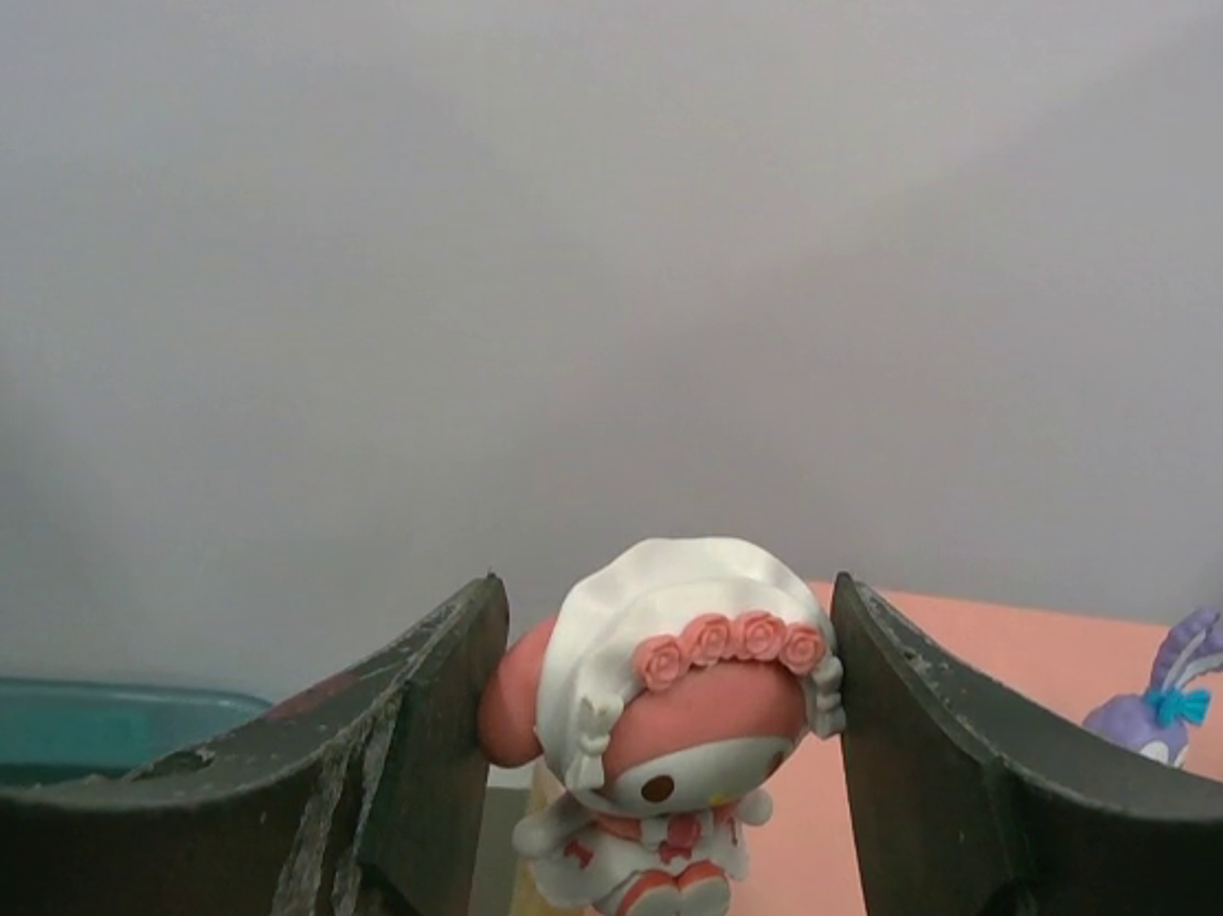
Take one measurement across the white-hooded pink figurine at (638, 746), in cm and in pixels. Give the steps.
True size ≈ 6.4 cm
Opposite edges: (545, 895), (763, 549)
Apparent size = sqrt((763 - 545)^2 + (895 - 549)^2) = 409 px
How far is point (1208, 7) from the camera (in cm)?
49.9
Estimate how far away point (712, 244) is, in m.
0.536
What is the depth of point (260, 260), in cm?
50.4
